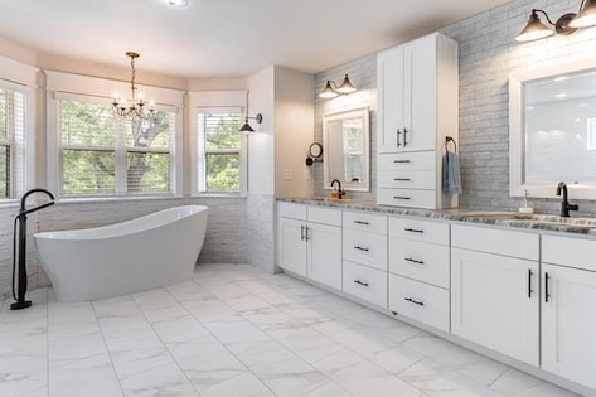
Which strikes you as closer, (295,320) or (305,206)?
(295,320)

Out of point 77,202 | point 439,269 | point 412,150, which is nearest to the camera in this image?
point 439,269

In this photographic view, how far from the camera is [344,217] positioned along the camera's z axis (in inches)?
142

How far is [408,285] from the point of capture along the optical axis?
2.94 metres

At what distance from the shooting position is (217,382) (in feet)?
7.71

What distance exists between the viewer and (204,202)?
17.6 feet

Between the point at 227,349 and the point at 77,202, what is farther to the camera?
the point at 77,202

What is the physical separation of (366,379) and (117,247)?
2.86m

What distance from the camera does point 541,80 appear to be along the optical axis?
8.36ft

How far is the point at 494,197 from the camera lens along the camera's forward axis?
290cm

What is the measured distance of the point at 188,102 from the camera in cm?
533

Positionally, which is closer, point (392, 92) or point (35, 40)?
point (392, 92)

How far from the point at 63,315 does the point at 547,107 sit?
4305 millimetres

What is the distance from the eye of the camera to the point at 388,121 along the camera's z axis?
340 centimetres

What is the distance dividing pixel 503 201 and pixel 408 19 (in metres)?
1.72

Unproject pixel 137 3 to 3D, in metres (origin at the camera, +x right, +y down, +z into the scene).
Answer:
(-1.23, -1.52, 2.96)

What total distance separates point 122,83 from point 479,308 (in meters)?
4.71

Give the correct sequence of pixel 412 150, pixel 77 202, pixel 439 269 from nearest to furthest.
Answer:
1. pixel 439 269
2. pixel 412 150
3. pixel 77 202

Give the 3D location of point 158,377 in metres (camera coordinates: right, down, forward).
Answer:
(-0.83, 1.07, 2.44)

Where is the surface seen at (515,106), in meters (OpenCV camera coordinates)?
(1.66, -0.70, 2.68)

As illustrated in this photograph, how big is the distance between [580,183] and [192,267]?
3955mm

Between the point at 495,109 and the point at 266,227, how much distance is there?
304cm

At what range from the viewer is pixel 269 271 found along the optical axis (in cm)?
483
